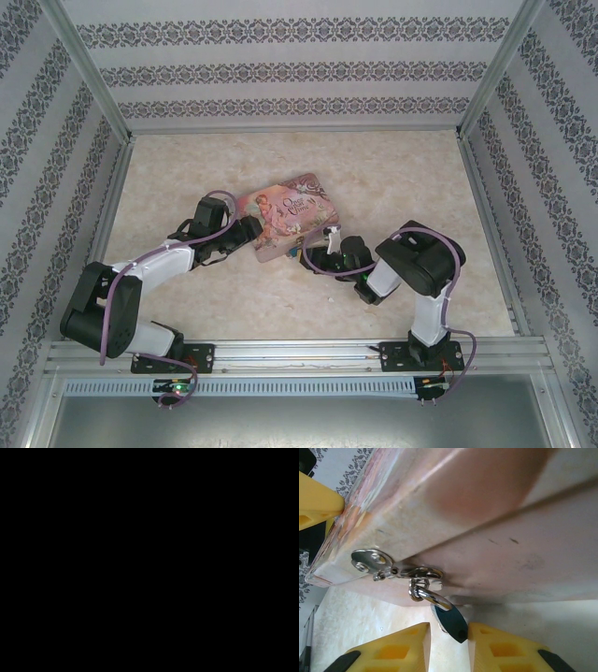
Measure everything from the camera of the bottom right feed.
**What's the sideways correction so the jaws line up with the padlock near <452, 622>?**
Right 0.2 cm

**Ignoring left-right and up-down, how far ahead of the fingers along the approach axis is the padlock near <452, 622>?**
0.7 cm

**The silver shackle near <435, 598>: offset from the fingertips, in the hand frame?
(a) left 0.7 cm, up 2.1 cm, back 0.0 cm
(b) left 0.7 cm, down 2.1 cm, back 0.0 cm**
a

**By how much, and which way, is the hasp near <418, 572> off to the side of the gripper?**
Left 1.4 cm

**Need the vertical delta between the gripper's pointing axis and the hasp near <418, 572> in end-effector coordinates.
(a) up 3.2 cm
(b) down 3.2 cm**
a

